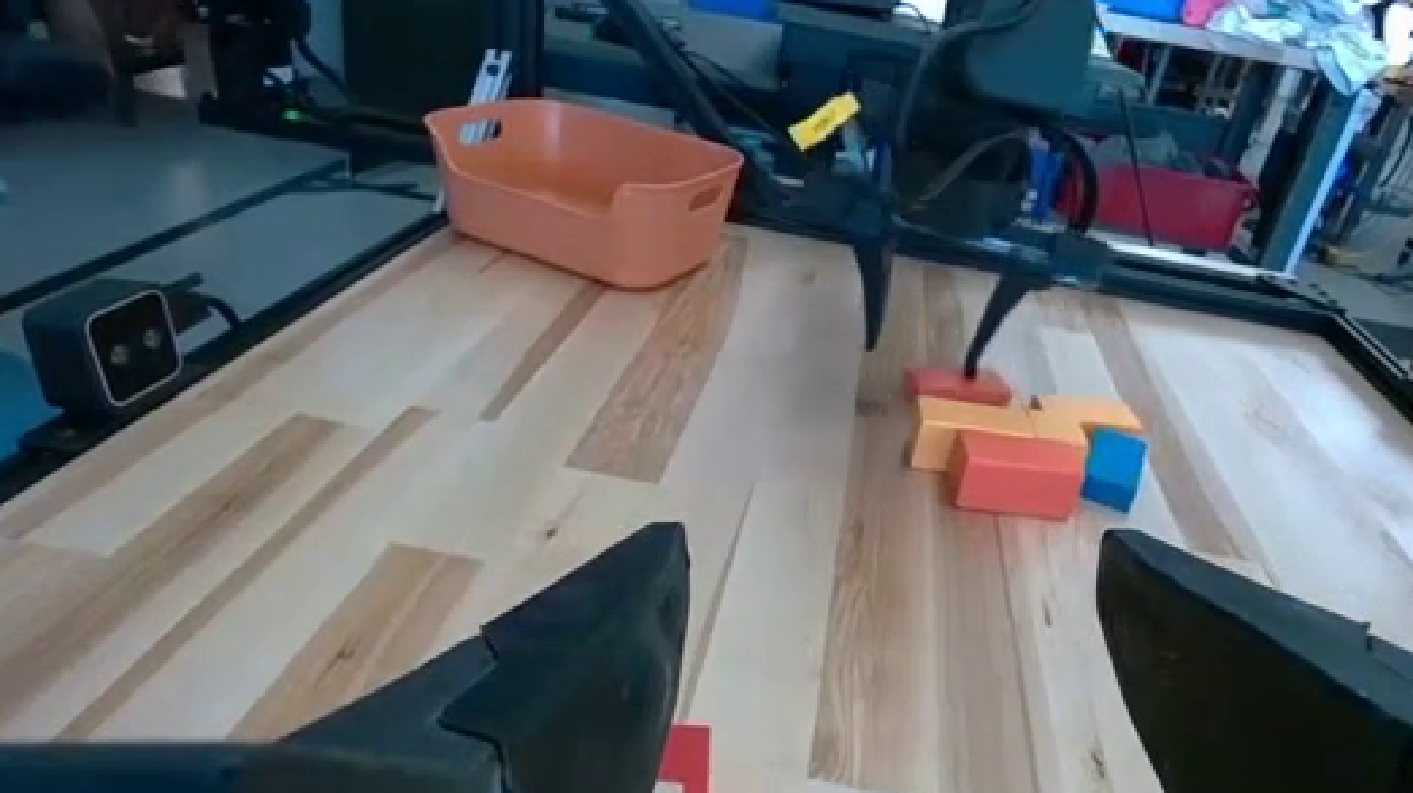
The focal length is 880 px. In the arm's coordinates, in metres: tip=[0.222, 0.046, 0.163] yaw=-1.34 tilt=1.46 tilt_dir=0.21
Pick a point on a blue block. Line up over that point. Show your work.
Blue block: pixel (1113, 469)
Going straight down, the gripper lands: below the image
Offset right in the image: about 0.173 m
Offset up in the image: about 0.317 m
Image right, in the arm's axes = (cos(yaw), sin(yaw)) = (cos(-1.34), sin(-1.34)) = (0.229, -0.973)
Image up, in the arm's axes = (-sin(yaw), cos(yaw)) = (0.973, 0.229)
Move = offset right * image right + offset up * image up = 0.173 * (0.229, -0.973) + 0.317 * (0.973, 0.229) = (0.348, -0.096) m
Target = tip + move = (0.222, 0.046) + (0.348, -0.096) = (0.570, -0.050) m
Length of the move = sqrt(0.348^2 + (-0.096)^2) = 0.361 m
Lined up before moving (within 0.02 m)? 0.361 >= 0.02, so no
